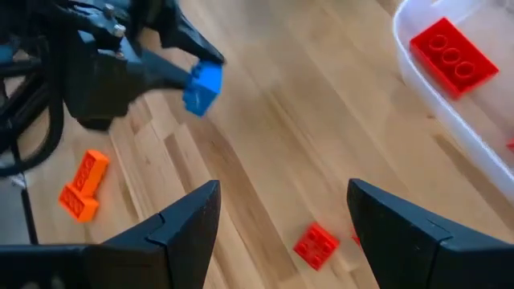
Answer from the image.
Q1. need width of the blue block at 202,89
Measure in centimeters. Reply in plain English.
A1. Measured across, the blue block at 202,89 comes to 2.8 cm.

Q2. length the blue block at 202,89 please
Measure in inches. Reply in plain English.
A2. The object referred to as the blue block at 202,89 is roughly 2.0 in long.

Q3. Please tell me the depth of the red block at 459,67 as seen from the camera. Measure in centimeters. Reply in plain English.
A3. In this image, the depth of the red block at 459,67 is roughly 21.1 cm.

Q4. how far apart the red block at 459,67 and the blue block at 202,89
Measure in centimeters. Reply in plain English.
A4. The distance separating the red block at 459,67 and the blue block at 202,89 is roughly 21.6 cm.

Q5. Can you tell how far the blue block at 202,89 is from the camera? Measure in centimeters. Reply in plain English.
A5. From the lens, the blue block at 202,89 is about 23.1 cm away.

